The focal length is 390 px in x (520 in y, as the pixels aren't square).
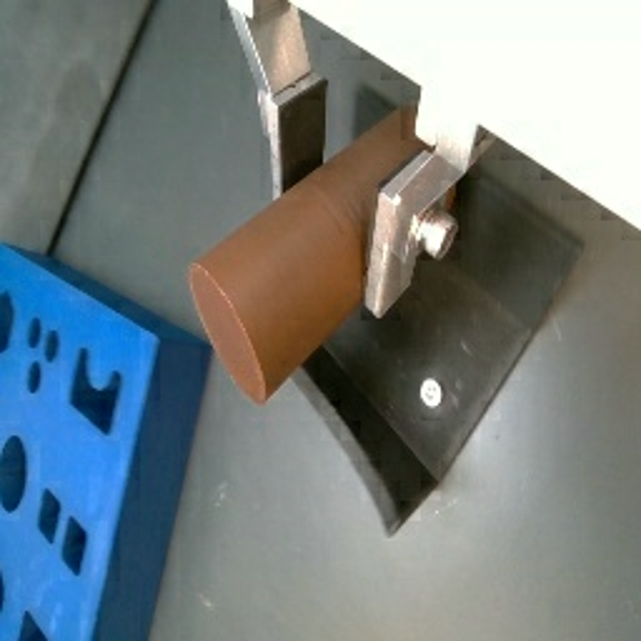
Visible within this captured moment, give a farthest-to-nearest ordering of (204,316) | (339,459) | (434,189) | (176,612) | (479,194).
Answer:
(176,612)
(339,459)
(479,194)
(204,316)
(434,189)

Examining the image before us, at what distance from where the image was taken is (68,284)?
0.943 feet

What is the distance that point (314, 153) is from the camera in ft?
0.520

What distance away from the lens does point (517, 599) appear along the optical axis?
17.9 cm

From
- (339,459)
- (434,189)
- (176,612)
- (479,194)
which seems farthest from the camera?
(176,612)

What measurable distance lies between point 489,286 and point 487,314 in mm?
10

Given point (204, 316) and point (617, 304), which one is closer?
point (204, 316)

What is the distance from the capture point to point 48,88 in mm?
346

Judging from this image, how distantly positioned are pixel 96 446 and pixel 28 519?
84 mm

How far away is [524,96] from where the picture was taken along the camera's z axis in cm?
6.3

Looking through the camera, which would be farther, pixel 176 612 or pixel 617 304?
pixel 176 612

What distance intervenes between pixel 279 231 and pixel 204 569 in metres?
0.211

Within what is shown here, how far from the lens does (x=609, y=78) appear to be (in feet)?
0.177

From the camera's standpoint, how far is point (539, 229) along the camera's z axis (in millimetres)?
157

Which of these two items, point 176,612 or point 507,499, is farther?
point 176,612

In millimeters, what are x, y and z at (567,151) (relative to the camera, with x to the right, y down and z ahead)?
(41, -21, 62)

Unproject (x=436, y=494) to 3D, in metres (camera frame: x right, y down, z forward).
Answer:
(0.063, 0.066, 0.200)

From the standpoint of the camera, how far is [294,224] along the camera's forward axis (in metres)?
0.131

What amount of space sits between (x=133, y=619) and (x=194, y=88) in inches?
11.82

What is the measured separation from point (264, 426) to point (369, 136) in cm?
15.1

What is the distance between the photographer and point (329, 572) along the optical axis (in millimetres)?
223

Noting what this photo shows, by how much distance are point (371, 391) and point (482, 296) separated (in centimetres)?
6.7

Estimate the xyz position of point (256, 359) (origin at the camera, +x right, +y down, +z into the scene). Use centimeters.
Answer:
(-1.7, 0.8, 11.9)
